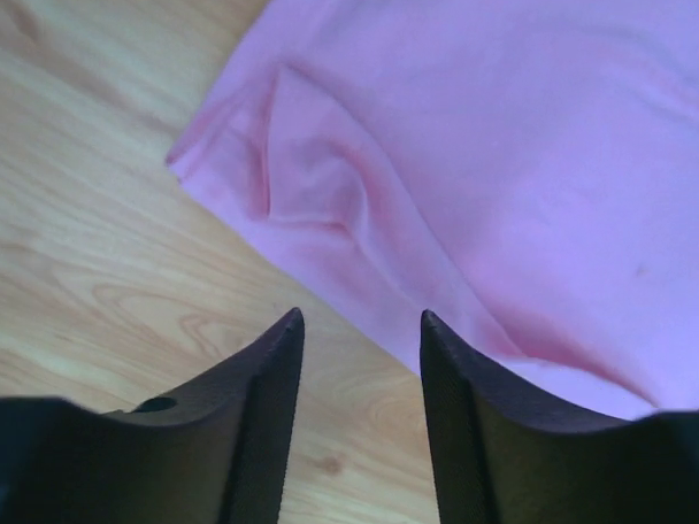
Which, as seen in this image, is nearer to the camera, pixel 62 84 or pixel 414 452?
pixel 62 84

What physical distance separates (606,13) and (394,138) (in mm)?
126

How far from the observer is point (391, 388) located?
0.272 metres

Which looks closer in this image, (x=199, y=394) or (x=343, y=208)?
(x=199, y=394)

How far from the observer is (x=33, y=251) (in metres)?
0.204

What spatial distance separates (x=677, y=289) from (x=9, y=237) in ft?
1.260

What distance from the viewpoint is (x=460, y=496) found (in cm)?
8.9

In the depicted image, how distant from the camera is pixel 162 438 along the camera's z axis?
0.048 metres

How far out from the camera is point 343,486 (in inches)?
11.45

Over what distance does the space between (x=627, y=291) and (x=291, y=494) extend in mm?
253

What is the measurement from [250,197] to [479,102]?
12.4 cm

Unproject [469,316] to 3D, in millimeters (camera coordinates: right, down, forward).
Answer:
(72, 33, 265)

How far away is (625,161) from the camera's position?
0.827ft

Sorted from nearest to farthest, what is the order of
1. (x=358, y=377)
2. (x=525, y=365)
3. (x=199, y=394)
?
1. (x=199, y=394)
2. (x=358, y=377)
3. (x=525, y=365)

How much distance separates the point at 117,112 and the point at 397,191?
13.1cm

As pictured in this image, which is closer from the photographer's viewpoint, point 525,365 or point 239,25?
point 239,25

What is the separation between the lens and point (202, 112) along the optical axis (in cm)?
19.9

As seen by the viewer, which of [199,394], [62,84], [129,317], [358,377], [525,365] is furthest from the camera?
[525,365]

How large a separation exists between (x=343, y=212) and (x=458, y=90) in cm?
8.3

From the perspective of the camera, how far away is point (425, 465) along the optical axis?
0.983ft

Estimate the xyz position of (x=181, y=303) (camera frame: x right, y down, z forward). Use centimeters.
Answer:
(-8.4, 2.1, 22.6)

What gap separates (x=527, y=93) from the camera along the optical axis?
0.744ft

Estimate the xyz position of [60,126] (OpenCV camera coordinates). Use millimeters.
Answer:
(-121, -56, 190)
